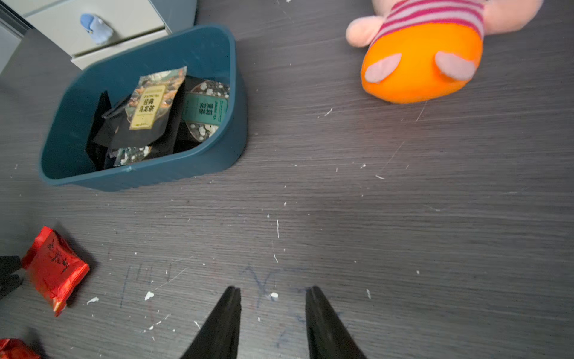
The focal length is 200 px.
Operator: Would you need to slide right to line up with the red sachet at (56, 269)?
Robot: no
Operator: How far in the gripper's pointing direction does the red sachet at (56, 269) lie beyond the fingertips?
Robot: around 4.0 inches
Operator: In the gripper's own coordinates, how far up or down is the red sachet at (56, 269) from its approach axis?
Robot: 4.1 inches down
